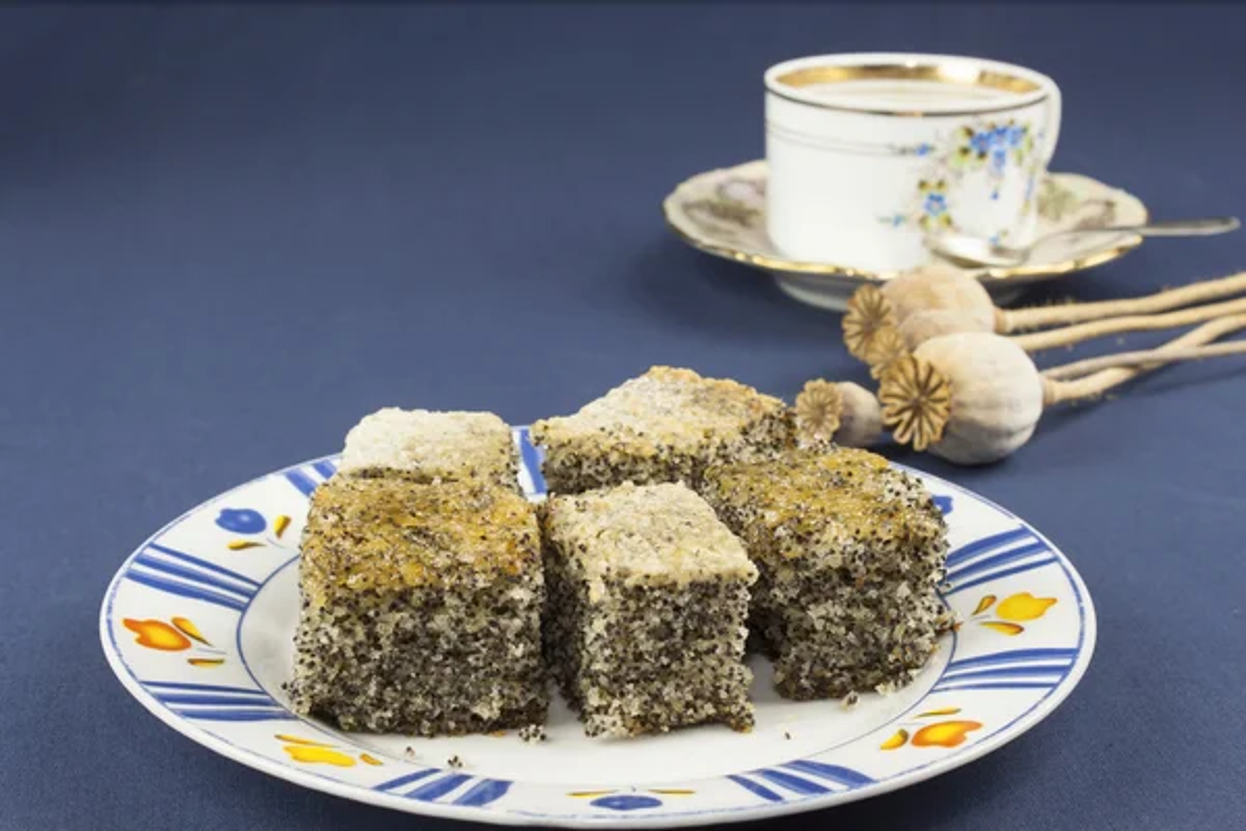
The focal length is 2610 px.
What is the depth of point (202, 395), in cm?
74.5
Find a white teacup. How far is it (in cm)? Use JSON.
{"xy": [902, 154], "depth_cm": 76.1}
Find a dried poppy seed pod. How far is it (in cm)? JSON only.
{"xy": [964, 397], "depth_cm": 68.1}
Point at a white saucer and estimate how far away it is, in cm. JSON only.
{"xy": [829, 285], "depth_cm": 78.8}
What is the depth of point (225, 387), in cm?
75.1
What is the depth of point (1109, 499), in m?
0.682
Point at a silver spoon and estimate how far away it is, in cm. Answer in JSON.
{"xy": [1022, 254], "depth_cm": 78.2}
